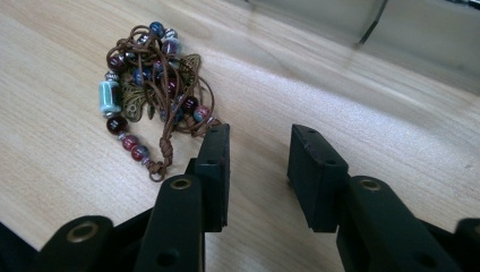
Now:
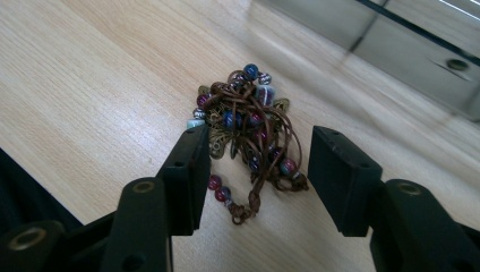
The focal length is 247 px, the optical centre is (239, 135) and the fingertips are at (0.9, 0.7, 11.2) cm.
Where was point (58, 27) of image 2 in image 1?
out of view
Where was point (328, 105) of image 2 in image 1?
[238, 56]
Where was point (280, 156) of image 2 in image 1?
[192, 105]
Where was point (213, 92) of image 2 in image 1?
[118, 49]
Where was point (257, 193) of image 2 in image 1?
[167, 138]
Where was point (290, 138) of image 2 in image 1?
[203, 89]
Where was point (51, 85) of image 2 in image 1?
out of view
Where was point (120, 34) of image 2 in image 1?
[38, 21]
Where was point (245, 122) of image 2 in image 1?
[153, 75]
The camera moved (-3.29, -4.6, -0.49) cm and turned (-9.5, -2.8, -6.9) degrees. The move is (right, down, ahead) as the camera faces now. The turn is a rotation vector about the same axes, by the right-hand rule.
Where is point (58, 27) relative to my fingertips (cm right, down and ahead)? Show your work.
Match in image 1: out of view, so can't triangulate
Depth ≈ 14.8 cm
Right of the camera ≈ -11.0 cm
Down from the camera ≈ -6.5 cm
From the fingertips = (right, down, depth) - fingertips = (-11.0, -6.5, 14.8) - (0.9, 0.7, 11.2) = (-11.9, -7.2, 3.6) cm
Between the fingers? no
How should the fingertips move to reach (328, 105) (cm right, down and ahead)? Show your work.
Match in image 1: (238, 56)
Lens distortion: small
Corrected for the turn = (238, 56) rotated by (9.5, 2.8, 6.9) degrees = (263, 9)
Parallax in y = 9 - 105 = -96 px
Pixels from centre = 9 - 135 = -126 px
Depth = (focal length · move down - pixels from centre · move ahead) / parallax = (247 · (-4.6) - (-126) · (-0.49)) / (-96) = (-1136.2 - 61.74) / (-96) = -1197.94 / (-96) = 12.5 cm
Right of the camera = (x - centre x) · depth / focal length = (328 - 239) · 12.5 / 247 = 4.5 cm
Down from the camera = (y - centre y) · depth / focal length = (105 - 135) · 12.5 / 247 = -1.5 cm
From the fingertips = (right, down, depth) - fingertips = (4.5, -1.5, 12.5) - (0.9, 0.7, 11.2) = (3.6, -2.2, 1.3) cm
Between the fingers? no
